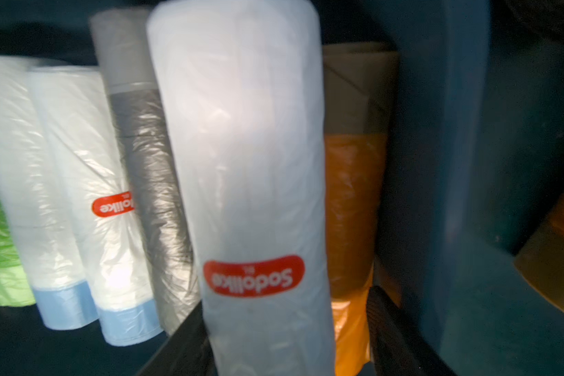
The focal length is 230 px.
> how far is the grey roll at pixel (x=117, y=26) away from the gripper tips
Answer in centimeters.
About 12.9 cm.
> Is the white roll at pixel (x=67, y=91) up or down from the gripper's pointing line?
Up.
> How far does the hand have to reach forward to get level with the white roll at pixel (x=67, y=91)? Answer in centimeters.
About 4.5 cm.
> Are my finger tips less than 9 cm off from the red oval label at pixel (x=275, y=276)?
Yep.
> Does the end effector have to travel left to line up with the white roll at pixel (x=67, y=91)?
Yep.
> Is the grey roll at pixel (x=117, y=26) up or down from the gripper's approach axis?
Up.
